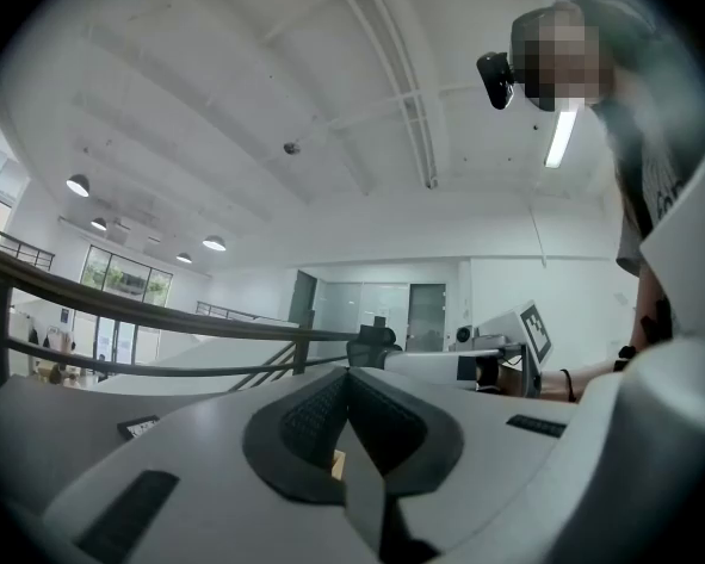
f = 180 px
**Could you estimate how far the spot at (319, 163) is from the camera?**
2.68 m

**What's the camera depth reading for the spot at (336, 283)?**
5.10 m

**Q: distance between the spot at (336, 283) and the spot at (319, 163)?**
3.16 m

**Estimate the camera's range to the spot at (364, 304).**
4.62 m

**If you stretched a string from the spot at (253, 243) straight to the spot at (266, 359), how long would it be?**
3.10 m

**The spot at (489, 148) is how far from the camera?**
1.76 m

